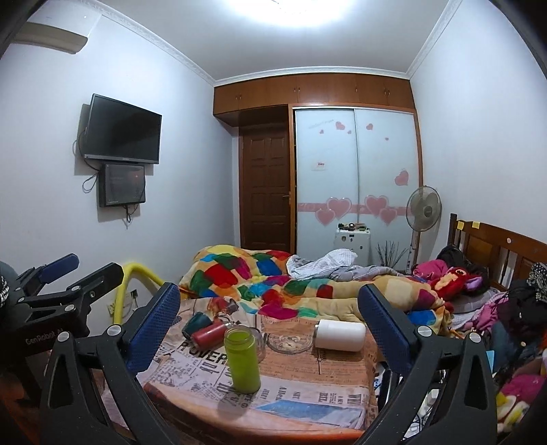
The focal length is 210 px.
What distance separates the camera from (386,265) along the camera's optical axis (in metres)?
2.130

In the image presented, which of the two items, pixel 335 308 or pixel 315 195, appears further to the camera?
pixel 315 195

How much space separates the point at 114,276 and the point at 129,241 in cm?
155.1

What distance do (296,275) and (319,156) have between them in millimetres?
1558

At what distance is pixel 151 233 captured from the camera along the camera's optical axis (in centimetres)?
160.7

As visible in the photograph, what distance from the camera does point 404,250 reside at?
6.745ft

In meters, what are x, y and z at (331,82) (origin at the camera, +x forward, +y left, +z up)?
(1.996, -0.761, 1.699)

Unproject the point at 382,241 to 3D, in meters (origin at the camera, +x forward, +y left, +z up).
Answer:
(2.146, -1.309, -0.169)

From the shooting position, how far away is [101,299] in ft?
3.474

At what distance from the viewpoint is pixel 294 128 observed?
2252 millimetres

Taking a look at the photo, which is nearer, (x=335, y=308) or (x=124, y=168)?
(x=335, y=308)

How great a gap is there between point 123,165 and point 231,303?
118.5cm

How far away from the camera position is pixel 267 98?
2.234 meters

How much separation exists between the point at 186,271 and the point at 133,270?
0.756 meters

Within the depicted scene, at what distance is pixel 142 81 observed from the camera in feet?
4.045

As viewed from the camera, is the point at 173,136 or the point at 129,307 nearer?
the point at 129,307

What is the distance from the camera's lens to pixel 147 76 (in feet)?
4.147

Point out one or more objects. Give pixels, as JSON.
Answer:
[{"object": "shallow glass dish", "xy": [290, 342]}]
